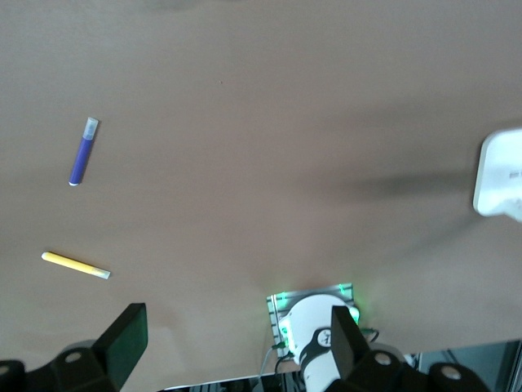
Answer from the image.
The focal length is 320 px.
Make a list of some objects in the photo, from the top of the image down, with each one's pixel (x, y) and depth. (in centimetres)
- blue marker: [85, 147], 54.1 cm
- white plastic device: [498, 184], 59.8 cm
- yellow marker: [49, 256], 63.3 cm

